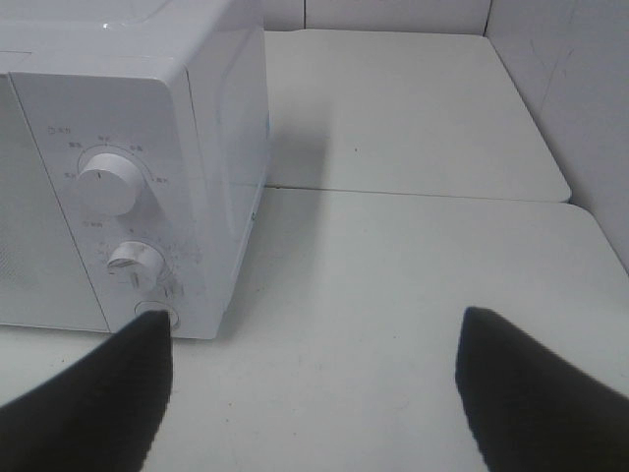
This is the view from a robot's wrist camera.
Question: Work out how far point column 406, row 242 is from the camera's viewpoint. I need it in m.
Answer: It's about 0.546 m away.

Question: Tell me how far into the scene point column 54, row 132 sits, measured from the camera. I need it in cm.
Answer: Somewhere near 29.8 cm.

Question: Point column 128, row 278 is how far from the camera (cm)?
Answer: Estimated at 35.2 cm.

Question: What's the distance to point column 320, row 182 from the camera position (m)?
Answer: Roughly 0.631 m from the viewpoint.

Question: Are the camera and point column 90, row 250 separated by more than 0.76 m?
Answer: Nope.

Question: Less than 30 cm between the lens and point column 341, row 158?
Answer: Nope.

